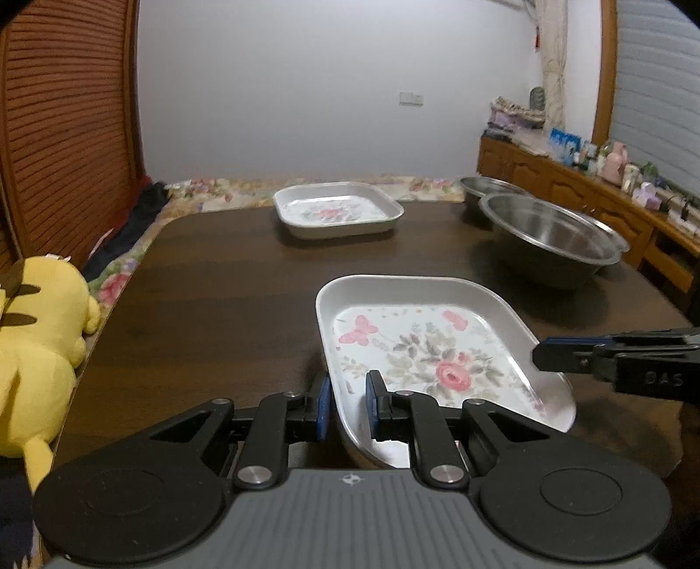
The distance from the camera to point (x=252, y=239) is 36 cm.
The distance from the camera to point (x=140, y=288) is 27 cm.
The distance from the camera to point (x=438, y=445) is 7 cm.
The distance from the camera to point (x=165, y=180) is 186 cm.
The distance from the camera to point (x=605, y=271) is 36 cm.
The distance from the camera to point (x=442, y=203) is 49 cm.
